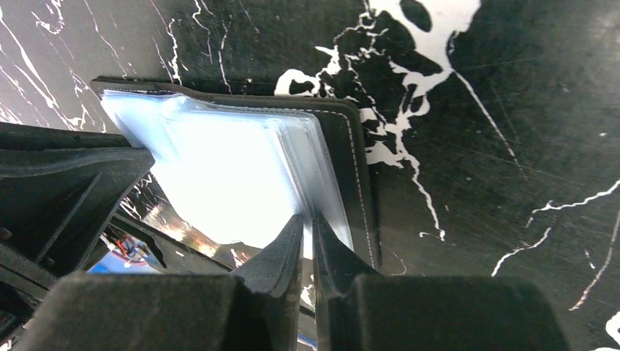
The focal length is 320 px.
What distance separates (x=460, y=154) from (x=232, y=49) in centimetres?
8.6

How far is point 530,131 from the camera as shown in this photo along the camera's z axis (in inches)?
3.35

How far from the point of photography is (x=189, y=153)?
16.1 cm

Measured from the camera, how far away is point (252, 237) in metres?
0.195

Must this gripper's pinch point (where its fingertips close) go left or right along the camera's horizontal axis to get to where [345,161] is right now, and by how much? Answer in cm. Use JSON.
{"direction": "right", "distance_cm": 2.1}

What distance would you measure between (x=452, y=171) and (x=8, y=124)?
0.182 meters

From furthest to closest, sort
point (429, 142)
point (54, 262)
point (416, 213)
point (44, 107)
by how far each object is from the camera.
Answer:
point (44, 107) > point (54, 262) > point (416, 213) > point (429, 142)

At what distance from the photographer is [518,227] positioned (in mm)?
108

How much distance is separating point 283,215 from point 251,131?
0.050 metres

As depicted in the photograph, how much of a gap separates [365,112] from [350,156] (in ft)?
0.063

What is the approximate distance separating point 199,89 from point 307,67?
2.29 inches

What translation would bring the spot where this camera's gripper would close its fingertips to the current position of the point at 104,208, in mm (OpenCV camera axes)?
(-103, -1, 20)

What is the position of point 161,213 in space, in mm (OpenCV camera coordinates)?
(-131, 31, 278)

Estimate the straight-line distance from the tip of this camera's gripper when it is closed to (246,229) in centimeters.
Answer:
5.2

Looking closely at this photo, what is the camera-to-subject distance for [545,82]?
7.6 cm

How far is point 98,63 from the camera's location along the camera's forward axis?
0.528 feet

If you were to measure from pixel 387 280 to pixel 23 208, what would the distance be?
0.159 metres

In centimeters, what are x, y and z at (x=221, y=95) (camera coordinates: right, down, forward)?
(-3.7, -3.4, 13.0)

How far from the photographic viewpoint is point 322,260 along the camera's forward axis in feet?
0.291

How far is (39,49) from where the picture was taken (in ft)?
0.589

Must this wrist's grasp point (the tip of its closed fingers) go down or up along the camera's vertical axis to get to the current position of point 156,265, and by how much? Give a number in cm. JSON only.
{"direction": "down", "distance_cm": 9.9}

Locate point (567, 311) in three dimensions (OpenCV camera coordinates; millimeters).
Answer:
(102, 53, 125)

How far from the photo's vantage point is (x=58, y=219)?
0.460 feet

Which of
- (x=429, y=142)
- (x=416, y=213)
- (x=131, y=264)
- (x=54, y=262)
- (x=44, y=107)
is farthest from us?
(x=131, y=264)

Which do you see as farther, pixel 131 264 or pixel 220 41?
pixel 131 264

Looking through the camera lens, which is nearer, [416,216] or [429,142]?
[429,142]
